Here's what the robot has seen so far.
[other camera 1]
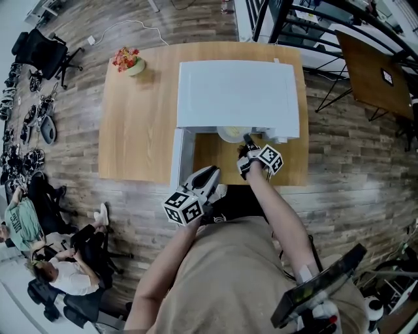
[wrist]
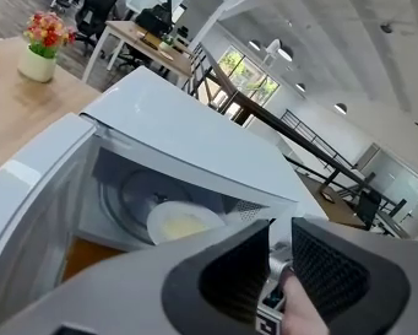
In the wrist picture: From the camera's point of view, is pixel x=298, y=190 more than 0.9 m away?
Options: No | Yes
No
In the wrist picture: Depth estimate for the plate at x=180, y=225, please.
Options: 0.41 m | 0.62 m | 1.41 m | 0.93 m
0.41 m
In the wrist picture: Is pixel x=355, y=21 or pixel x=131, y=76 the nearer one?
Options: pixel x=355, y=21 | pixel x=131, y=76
pixel x=131, y=76
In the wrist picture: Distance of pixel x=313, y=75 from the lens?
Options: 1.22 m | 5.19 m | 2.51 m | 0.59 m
5.19 m
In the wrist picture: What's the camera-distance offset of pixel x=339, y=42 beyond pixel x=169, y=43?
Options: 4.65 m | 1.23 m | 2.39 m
1.23 m
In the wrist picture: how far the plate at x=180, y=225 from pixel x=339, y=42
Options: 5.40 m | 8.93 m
5.40 m
